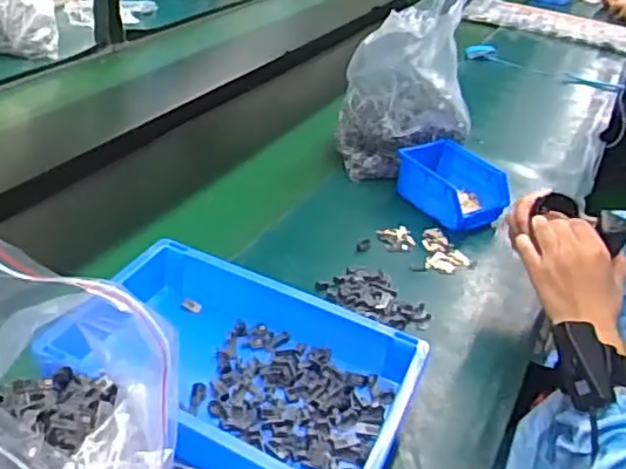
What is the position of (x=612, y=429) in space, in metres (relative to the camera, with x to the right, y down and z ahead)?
(0.243, 0.158, 0.588)

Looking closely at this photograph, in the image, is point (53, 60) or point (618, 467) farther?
point (53, 60)

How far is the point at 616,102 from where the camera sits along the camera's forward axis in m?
1.566

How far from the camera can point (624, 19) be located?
2.265m

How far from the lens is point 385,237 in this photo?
96.2cm

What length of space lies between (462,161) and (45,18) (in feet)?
3.039

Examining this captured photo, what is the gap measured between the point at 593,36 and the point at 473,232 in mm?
1198

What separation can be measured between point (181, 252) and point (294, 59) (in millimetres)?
980

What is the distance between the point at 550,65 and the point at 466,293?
1744mm

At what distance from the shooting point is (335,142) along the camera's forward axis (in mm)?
1154

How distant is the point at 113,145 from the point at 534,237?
65.2 cm

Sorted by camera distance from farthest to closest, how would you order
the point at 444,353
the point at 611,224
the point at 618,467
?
the point at 444,353 > the point at 611,224 > the point at 618,467

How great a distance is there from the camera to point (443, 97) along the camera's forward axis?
1.085 m

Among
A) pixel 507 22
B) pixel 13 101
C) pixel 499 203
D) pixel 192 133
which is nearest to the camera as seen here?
pixel 499 203

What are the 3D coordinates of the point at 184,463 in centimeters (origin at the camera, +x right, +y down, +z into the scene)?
(-10.9, 19.4, 58.5)

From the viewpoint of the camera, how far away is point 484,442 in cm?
68.8

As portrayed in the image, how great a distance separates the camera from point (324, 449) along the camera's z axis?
0.608 m

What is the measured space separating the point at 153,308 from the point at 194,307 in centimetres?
4.5

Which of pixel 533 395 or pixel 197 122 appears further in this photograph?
pixel 197 122

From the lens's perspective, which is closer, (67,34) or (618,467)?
(618,467)

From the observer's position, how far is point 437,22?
3.508 ft

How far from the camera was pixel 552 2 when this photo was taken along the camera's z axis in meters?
2.391

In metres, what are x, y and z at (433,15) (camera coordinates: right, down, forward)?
(0.190, -0.346, 1.073)
